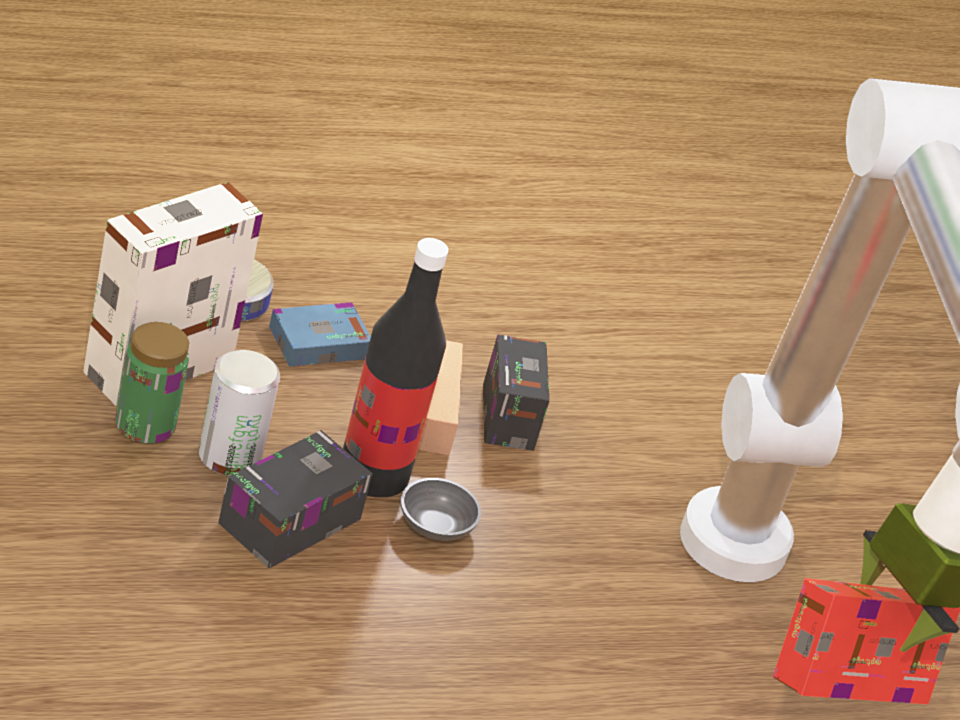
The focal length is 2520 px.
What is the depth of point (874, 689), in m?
2.29
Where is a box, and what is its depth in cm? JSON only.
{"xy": [320, 334], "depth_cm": 275.0}
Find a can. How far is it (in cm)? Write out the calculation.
Position in the image: (238, 411)
Opposite edges: (226, 475), (251, 351)
Span in the image = √((251 - 226)² + (475 - 351)²) = 126 px
Real span ≈ 13.3 cm
Distance = focal length × real span / span in the image = 2520 × 13.3 / 126 = 266.0 cm
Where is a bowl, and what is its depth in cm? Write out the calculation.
Position in the image: (440, 509)
Opposite edges: (402, 509), (480, 509)
Span in the image = 480 - 402 = 78 px
Real span ≈ 8.1 cm
Distance = focal length × real span / span in the image = 2520 × 8.1 / 78 = 261.7 cm
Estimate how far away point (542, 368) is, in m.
2.71
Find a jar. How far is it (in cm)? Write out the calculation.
Position in the image: (152, 382)
Opposite edges: (141, 442), (164, 322)
Span in the image = √((164 - 141)² + (442 - 322)²) = 122 px
Real span ≈ 12.8 cm
Distance = focal length × real span / span in the image = 2520 × 12.8 / 122 = 264.4 cm
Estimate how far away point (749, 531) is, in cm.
261.5
